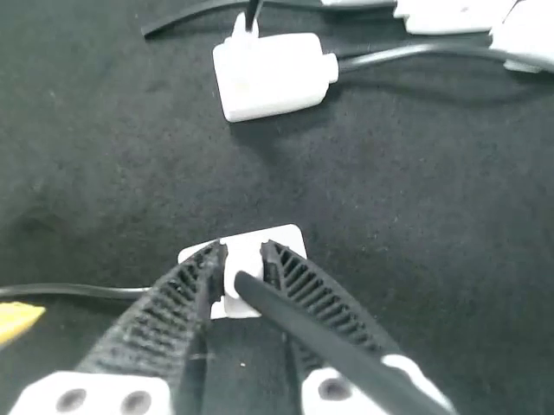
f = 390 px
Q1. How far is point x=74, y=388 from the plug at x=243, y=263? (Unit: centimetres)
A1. Around 5.9 cm.

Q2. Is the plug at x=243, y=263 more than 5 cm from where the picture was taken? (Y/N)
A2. Y.

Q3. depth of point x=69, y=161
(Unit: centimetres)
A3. Around 18.5 cm.

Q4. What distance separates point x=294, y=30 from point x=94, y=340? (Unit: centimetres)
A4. Around 17.3 cm.

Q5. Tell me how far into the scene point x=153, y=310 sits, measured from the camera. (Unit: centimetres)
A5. Around 9.4 cm.

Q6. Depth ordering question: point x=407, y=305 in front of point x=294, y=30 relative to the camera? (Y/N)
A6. Y.

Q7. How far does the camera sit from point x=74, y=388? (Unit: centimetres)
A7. Around 7.1 cm.

